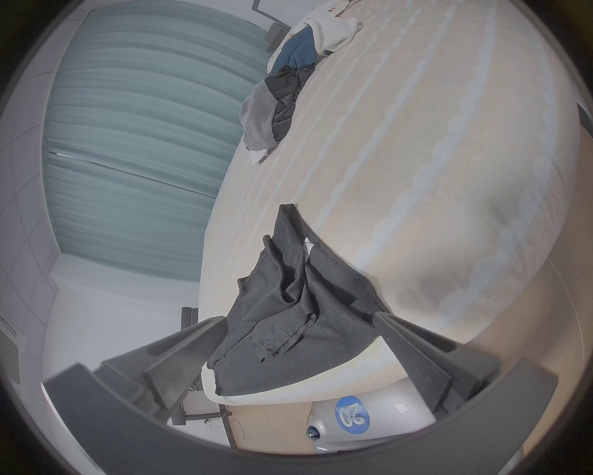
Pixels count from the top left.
(1) From the viewpoint of this shot, is the surface at column 240, row 203 under 27 centimeters away? Yes or no?
Solution: no
(2) How far from the camera would you say the surface at column 390, row 151 is?
Solution: about 13.0 centimeters
(3) From the camera's point of view, is the surface at column 302, row 147 more than 10 centimeters away? Yes or no?
Solution: yes
(4) Give me the depth of the surface at column 277, row 152.
Solution: about 35.6 centimeters
(5) From the camera, how far is the surface at column 229, row 118?
Solution: about 118.1 centimeters
(6) Which has the lower depth value, the surface at column 279, row 243 or the surface at column 181, row 147?
Solution: the surface at column 279, row 243
(7) Can you measure the surface at column 390, row 151 to the surface at column 277, row 152?
Solution: about 28.9 centimeters
